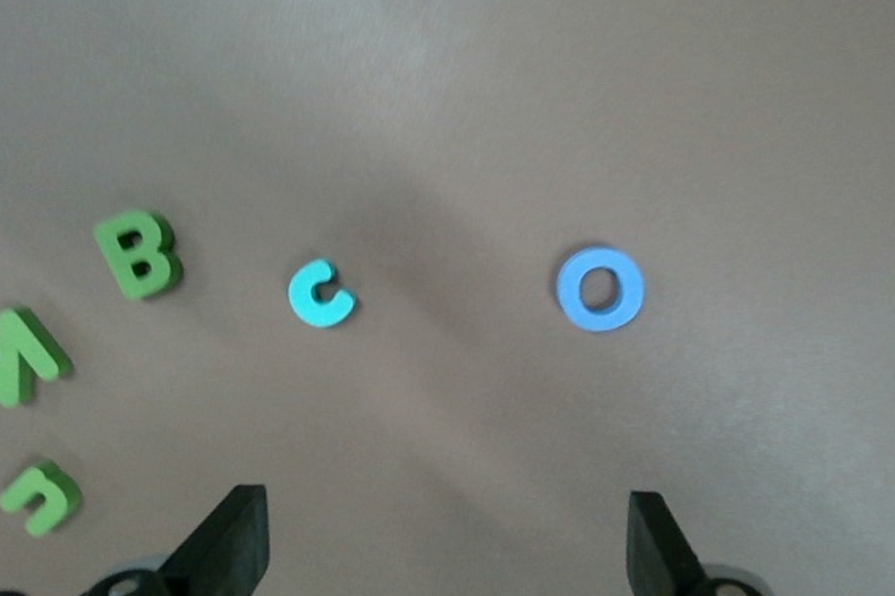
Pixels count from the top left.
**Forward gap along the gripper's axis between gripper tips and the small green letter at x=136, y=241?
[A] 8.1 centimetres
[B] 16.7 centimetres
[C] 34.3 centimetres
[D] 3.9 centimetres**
A

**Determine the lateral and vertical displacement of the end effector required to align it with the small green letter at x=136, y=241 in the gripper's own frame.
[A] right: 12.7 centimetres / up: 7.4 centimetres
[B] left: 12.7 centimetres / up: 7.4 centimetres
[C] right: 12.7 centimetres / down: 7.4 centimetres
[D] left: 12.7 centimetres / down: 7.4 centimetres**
B

